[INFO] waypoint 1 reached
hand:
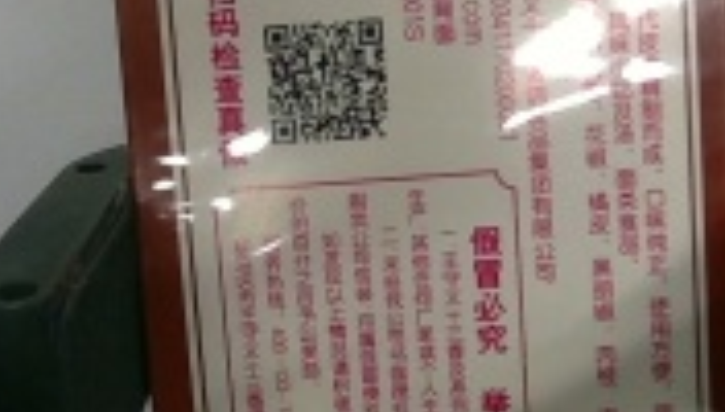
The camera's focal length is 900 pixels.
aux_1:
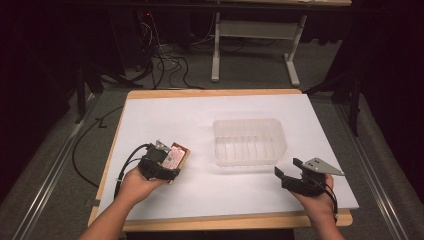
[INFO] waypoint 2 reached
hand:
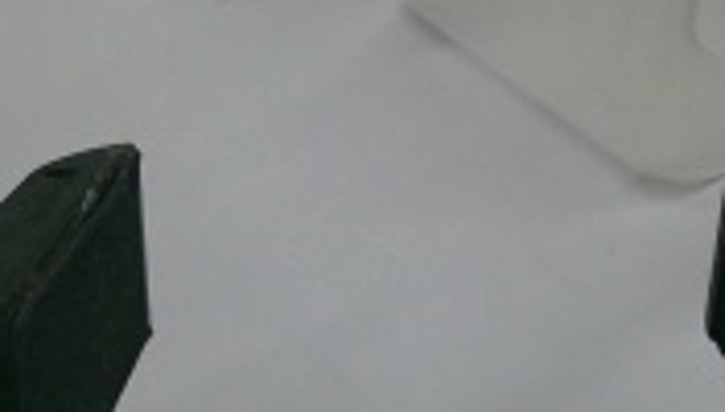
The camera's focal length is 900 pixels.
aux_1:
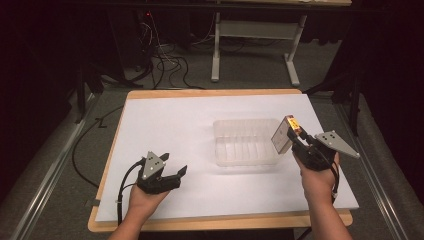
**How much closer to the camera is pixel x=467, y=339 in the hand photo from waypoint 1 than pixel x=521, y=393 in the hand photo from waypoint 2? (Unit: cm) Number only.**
13.1

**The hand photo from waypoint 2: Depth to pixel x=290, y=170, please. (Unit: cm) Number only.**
25.8

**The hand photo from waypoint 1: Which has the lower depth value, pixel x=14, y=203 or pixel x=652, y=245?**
pixel x=652, y=245

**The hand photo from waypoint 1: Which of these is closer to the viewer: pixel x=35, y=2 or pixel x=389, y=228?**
pixel x=389, y=228

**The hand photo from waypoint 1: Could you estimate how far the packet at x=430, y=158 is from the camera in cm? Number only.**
7.6

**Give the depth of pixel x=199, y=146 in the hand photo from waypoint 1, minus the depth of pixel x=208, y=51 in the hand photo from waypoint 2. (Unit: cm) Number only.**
-22.0

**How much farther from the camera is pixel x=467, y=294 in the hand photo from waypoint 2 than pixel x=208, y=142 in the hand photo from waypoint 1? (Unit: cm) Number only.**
15.3

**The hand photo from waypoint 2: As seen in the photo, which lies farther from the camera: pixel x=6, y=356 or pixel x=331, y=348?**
pixel x=331, y=348

